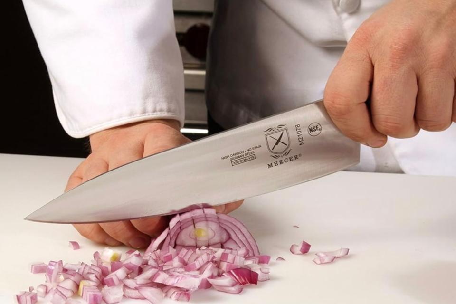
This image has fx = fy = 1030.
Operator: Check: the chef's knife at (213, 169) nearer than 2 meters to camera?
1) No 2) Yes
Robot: 2) Yes
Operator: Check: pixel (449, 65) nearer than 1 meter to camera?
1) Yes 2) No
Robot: 1) Yes
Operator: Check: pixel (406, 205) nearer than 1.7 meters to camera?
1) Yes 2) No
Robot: 1) Yes
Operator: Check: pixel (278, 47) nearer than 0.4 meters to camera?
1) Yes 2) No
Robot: 2) No
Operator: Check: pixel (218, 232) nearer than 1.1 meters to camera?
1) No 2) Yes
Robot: 2) Yes
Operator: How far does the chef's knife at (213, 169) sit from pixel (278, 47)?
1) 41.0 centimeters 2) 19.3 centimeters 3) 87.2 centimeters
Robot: 2) 19.3 centimeters
